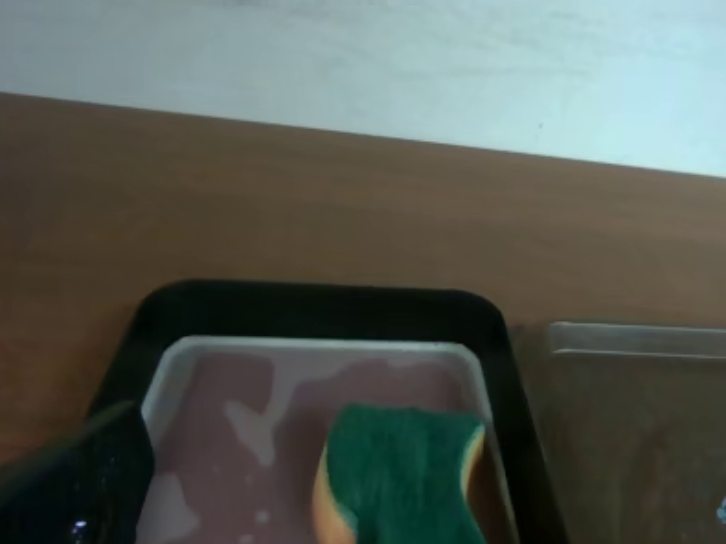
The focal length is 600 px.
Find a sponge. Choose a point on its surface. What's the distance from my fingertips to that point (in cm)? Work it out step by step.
Where the fingertips would meet: pixel (444, 431), depth ≈ 9.5 cm
Sponge: pixel (399, 458), depth ≈ 25.1 cm
Forward = object depth - fingertip depth = 25.1 - 9.5 = 15.6 cm
Right of the fingertips ≈ -2.0 cm
Down from the fingertips ≈ 6.7 cm
Distance = √(forward² + right² + down²) = √(15.6² + (-2.0)² + 6.7²) = 17.1 cm
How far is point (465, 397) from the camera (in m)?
0.323
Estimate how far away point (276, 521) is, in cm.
24.9
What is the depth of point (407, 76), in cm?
59.6
